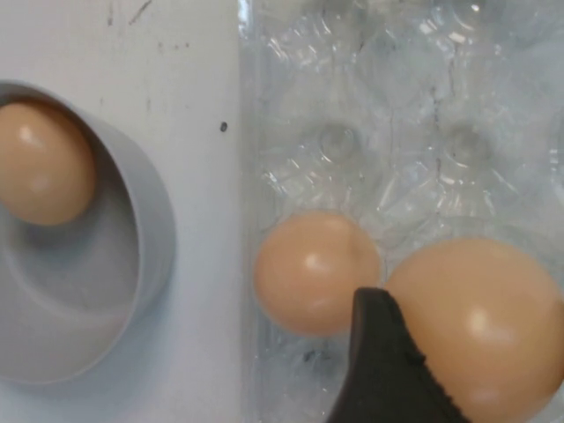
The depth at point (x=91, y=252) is 263 mm.
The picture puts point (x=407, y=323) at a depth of 122 mm.
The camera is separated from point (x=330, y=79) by 221 mm.
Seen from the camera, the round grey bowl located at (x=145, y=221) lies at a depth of 230 mm.
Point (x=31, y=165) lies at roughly 217 mm from the camera.
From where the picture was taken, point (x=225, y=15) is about 237 mm away.
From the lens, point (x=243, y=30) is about 232 mm away.
